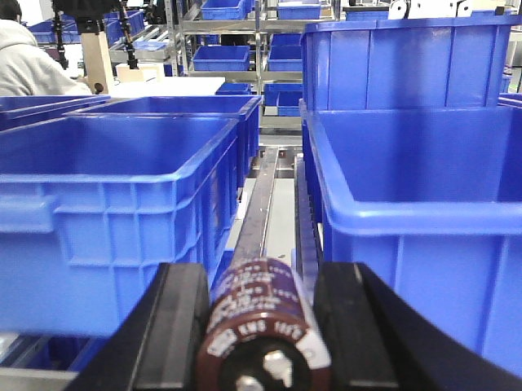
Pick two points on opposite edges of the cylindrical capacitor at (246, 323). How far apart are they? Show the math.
Real span: about 2.5 cm
Edge pixels: (208, 323), (316, 323)
Span in the image = 316 - 208 = 108 px
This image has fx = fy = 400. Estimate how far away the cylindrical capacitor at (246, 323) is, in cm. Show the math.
Depth = focal length * real span / span in the image = 400 * 2.5 / 108 = 9.3 cm
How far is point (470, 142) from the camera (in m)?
0.652
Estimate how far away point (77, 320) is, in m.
0.367
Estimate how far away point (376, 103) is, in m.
0.677
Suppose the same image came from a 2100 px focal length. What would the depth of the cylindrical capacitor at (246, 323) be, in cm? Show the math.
Depth = focal length * real span / span in the image = 2100 * 2.5 / 108 = 48.6 cm
